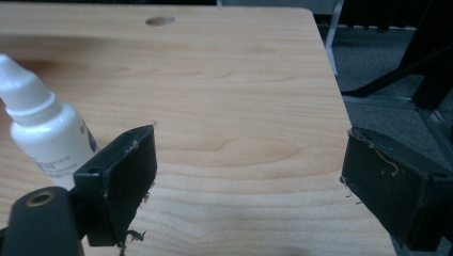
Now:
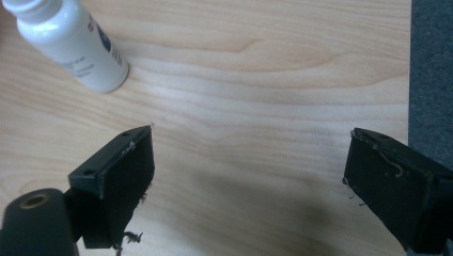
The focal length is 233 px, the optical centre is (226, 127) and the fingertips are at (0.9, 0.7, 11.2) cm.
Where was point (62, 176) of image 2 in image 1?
out of view
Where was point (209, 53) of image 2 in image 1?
[189, 153]
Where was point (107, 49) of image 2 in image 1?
[92, 150]
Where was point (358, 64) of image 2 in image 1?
[320, 155]
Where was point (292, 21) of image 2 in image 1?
[259, 124]
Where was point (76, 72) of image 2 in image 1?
[56, 171]
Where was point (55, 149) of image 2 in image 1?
out of view
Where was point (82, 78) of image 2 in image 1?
[61, 178]
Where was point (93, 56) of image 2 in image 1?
[78, 155]
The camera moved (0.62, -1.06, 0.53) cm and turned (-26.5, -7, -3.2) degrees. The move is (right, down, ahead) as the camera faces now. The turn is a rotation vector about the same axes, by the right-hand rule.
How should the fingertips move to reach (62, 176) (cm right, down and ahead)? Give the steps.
Match in image 1: out of view, so can't triangulate
Depth ≈ 13.3 cm
Right of the camera = (x - centre x) × depth / focal length = (62 - 226) × 13.3 / 233 = -9.4 cm
Down from the camera = (y - centre y) × depth / focal length = (176 - 127) × 13.3 / 233 = 2.8 cm
Offset = (right, down, depth) - fingertips = (-9.4, 2.8, 13.3) - (0.9, 0.7, 11.2) = (-10.3, 2.1, 2.1) cm
Between the fingers? no
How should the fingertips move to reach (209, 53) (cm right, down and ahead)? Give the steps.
Match in image 1: (189, 153)
Lens distortion: small
With the camera's turn undone = (189, 153) rotated by (26.5, 7, 3.2) degrees = (219, 40)
Shift in y = 40 - 53 = -13 px
Pixels from centre = 40 - 127 = -87 px
Depth = (focal length × move down - pixels from centre × move ahead) / shift = (233 × (-1.06) - (-87) × 0.53) / (-13) = (-246.98 - (-46.11)) / (-13) = -200.87 / (-13) = 15.5 cm
Right of the camera = (x - centre x) × depth / focal length = (209 - 226) × 15.5 / 233 = -1.1 cm
Down from the camera = (y - centre y) × depth / focal length = (53 - 127) × 15.5 / 233 = -4.9 cm
Offset = (right, down, depth) - fingertips = (-1.1, -4.9, 15.5) - (0.9, 0.7, 11.2) = (-2.0, -5.6, 4.3) cm
Between the fingers? no
